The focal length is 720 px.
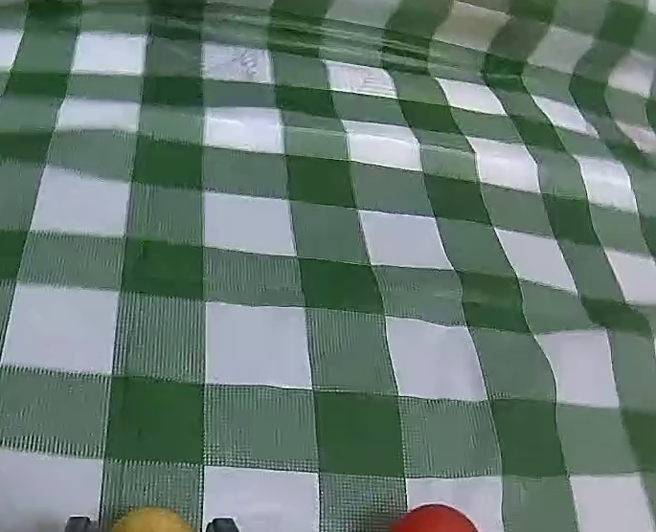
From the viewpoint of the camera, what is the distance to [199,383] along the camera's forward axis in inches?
8.16

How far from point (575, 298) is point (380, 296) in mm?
90

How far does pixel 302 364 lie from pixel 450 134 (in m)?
0.166

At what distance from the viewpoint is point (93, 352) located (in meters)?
0.203

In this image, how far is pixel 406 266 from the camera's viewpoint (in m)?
0.270

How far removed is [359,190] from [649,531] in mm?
174

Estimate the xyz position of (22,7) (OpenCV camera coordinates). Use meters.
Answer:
(-0.145, -0.135, 0.318)

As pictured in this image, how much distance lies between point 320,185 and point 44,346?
136mm

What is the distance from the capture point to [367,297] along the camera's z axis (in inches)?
9.92

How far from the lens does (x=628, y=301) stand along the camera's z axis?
296mm

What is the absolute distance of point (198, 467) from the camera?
188 mm

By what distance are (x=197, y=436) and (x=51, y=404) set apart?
0.043 metres

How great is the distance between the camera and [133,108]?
29.7cm

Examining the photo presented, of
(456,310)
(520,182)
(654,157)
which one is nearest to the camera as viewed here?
(456,310)

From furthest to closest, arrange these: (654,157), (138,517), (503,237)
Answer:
(654,157) > (503,237) > (138,517)

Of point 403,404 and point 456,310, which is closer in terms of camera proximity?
point 403,404

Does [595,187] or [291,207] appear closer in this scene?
[291,207]

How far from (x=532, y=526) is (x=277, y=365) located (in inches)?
3.81

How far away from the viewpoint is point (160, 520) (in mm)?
140

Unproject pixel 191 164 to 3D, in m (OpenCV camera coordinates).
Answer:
(-0.053, -0.041, 0.279)

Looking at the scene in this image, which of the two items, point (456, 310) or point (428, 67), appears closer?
point (456, 310)

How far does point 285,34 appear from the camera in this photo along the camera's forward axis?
0.358 meters

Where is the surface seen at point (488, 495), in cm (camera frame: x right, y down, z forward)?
(5.3, 6.9, 21.1)
